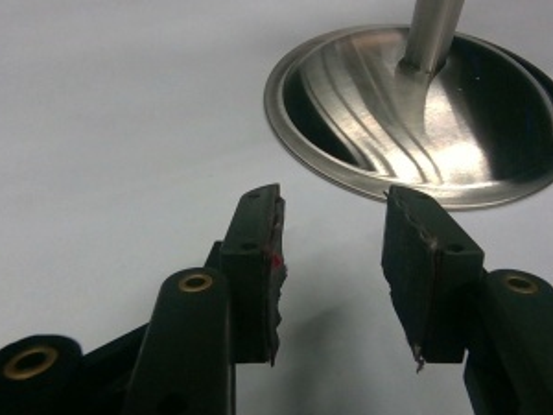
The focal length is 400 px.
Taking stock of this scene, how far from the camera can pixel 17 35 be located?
250 millimetres

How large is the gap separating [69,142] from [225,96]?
0.246 feet

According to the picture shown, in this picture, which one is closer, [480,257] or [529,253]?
[480,257]

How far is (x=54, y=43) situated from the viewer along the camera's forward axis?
0.24m

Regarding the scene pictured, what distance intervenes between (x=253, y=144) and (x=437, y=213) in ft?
0.35

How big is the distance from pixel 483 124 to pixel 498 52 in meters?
0.06

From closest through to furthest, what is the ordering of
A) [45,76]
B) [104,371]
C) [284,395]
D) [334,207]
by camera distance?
[104,371] < [284,395] < [334,207] < [45,76]

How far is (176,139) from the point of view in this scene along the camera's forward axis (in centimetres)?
18.3

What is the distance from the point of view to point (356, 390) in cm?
11.0

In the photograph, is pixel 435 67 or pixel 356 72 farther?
pixel 356 72

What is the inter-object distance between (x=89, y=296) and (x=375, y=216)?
103mm

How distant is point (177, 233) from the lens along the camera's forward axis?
5.84 inches

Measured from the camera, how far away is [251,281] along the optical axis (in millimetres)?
73

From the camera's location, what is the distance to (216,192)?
0.527 feet

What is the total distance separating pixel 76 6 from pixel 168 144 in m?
0.17

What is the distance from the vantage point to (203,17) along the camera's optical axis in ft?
0.85

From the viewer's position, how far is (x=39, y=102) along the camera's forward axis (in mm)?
205

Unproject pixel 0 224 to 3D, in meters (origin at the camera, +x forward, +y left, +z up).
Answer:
(0.154, 0.103, -0.006)

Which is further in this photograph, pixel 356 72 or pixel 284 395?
pixel 356 72

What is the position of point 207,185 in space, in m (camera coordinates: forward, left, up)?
(0.163, 0.028, 0.009)

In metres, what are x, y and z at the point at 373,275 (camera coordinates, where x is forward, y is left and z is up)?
(0.133, -0.033, -0.023)

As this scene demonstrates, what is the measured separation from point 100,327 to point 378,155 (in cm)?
11.9

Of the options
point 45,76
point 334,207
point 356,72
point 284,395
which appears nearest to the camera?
point 284,395
